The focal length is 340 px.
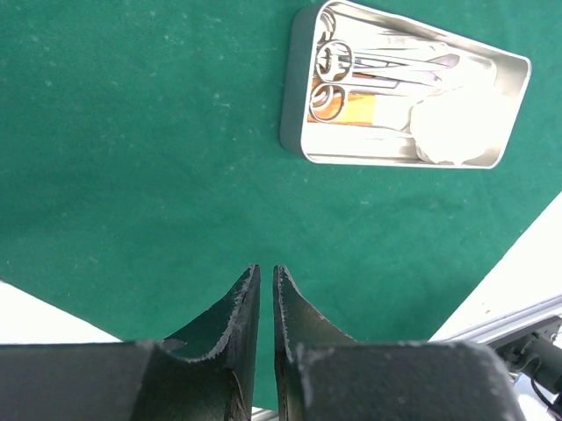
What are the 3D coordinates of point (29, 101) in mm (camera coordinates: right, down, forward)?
(-117, -51, 154)

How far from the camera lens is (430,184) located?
302mm

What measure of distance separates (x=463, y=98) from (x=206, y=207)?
0.22 metres

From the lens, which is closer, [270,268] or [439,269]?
[270,268]

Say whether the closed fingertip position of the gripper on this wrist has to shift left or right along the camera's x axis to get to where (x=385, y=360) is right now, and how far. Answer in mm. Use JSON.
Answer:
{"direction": "right", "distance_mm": 18}

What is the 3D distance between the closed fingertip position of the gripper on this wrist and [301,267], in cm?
12.1

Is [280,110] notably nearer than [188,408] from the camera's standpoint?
No

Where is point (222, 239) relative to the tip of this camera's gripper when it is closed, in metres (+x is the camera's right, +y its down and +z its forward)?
(-0.034, -0.007, 0.077)

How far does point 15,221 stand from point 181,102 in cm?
10.2

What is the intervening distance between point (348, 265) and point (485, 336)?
1.043 ft

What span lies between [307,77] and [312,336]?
151mm

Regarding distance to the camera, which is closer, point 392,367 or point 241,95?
point 392,367

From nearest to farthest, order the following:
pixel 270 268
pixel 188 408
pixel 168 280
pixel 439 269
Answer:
pixel 188 408 < pixel 168 280 < pixel 270 268 < pixel 439 269

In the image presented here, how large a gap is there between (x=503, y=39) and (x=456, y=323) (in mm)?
315

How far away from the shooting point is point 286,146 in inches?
8.55

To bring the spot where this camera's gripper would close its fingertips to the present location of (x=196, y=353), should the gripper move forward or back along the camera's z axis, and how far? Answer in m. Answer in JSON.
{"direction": "back", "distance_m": 0.084}

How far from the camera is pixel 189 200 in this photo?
0.20m

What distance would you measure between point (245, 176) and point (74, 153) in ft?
0.31

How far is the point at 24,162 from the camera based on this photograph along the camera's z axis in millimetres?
161

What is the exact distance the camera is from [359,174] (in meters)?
0.26

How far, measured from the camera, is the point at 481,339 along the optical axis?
0.47 m

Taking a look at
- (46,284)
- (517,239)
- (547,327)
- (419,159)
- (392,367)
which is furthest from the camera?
(547,327)

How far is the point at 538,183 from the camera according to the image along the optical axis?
0.39 metres

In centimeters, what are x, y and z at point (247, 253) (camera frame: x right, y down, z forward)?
(-2.7, 2.8, 23.8)

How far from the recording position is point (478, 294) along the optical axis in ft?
1.38

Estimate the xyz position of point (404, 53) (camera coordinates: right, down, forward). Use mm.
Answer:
(82, -111, 237)

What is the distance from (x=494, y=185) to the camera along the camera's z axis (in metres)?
0.35
